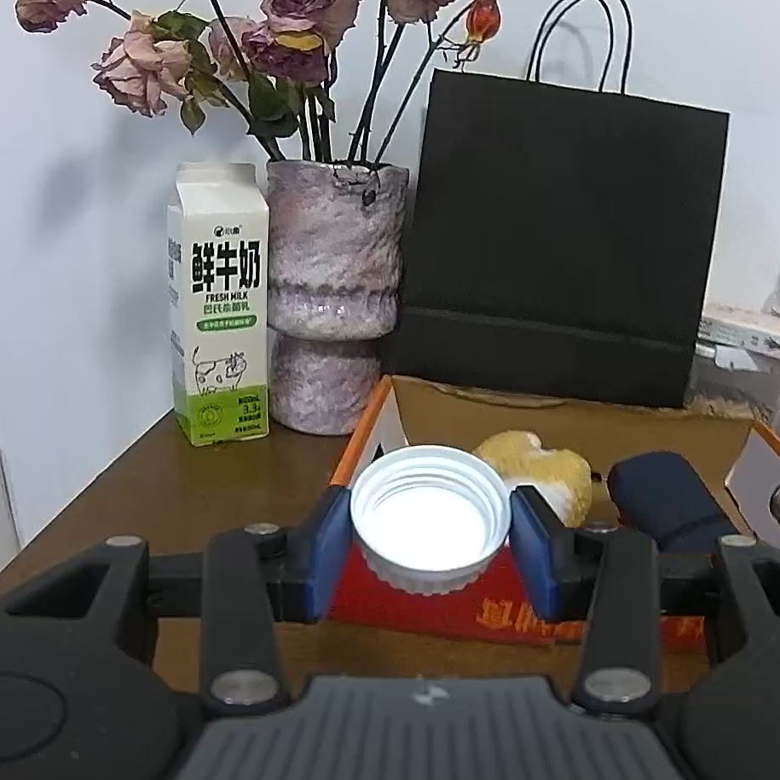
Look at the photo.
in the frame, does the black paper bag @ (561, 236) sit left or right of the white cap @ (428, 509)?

right

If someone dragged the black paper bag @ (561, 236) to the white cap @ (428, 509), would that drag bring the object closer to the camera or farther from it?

closer

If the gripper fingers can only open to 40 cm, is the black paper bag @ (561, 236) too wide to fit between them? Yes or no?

No

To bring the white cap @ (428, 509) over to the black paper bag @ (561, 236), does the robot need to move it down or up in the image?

up

